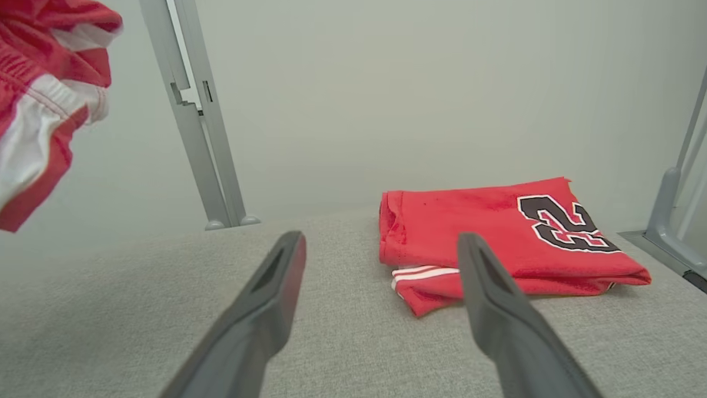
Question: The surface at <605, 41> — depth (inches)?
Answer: 28.0 inches.

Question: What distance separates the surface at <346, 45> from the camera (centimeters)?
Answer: 66.0 centimeters.

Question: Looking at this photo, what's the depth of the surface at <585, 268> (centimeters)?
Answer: 30.0 centimeters.

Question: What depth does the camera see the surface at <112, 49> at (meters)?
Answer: 0.623 meters.

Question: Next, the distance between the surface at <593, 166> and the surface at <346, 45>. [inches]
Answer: 23.6 inches.

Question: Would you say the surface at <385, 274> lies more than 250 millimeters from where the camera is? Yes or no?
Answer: Yes.

